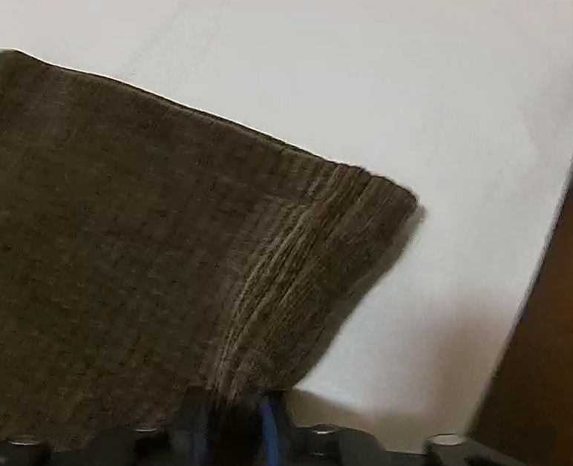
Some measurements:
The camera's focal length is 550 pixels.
foreground pick, point (139, 329) vs point (487, 61) - Point (139, 329).
point (196, 123) depth - 23 cm.
camera-nearest of point (372, 225) and point (384, 99) - Point (372, 225).
depth of point (562, 38) - 23 cm.
